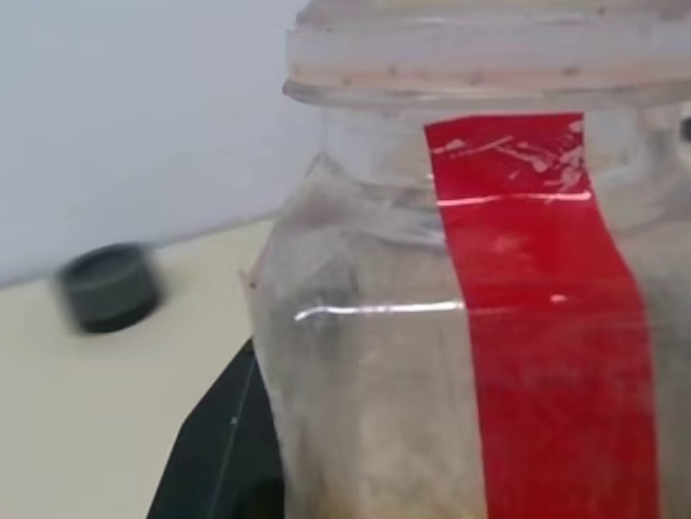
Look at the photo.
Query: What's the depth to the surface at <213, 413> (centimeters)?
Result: 7.3 cm.
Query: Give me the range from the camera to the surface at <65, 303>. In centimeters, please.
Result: 41.1 cm.
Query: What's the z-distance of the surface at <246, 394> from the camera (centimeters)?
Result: 7.3 cm.
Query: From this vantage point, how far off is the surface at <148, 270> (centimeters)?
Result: 41.7 cm.
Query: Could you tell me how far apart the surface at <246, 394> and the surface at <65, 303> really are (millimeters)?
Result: 369 mm.
